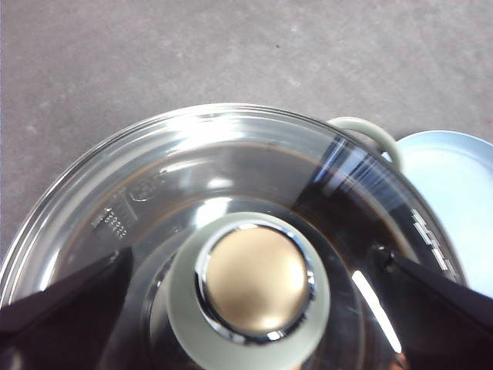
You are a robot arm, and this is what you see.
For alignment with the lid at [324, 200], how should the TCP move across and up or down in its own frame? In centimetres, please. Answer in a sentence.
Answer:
It's 5.0 centimetres to the right and 2.3 centimetres down in the gripper's frame.
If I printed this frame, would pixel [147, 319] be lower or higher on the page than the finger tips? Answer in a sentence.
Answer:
Pixel [147, 319] is lower in the frame.
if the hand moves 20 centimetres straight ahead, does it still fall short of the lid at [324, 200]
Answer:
Nope.
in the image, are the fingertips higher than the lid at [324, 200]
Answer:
Nope.
